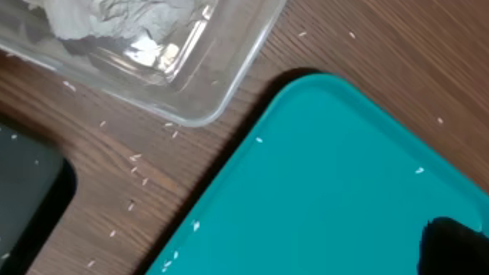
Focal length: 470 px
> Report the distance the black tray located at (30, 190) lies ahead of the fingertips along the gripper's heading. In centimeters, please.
19.9
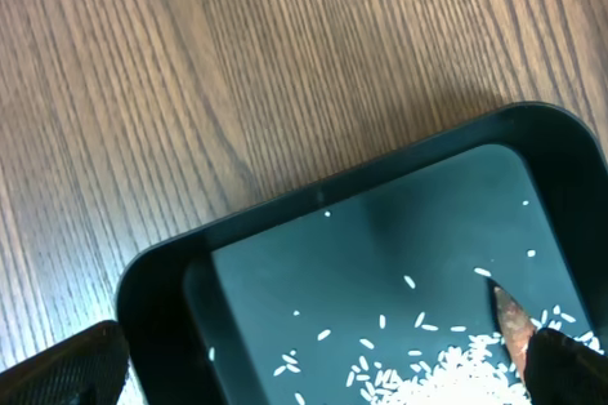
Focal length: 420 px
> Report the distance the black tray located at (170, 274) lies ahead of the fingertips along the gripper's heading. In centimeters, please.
8.2
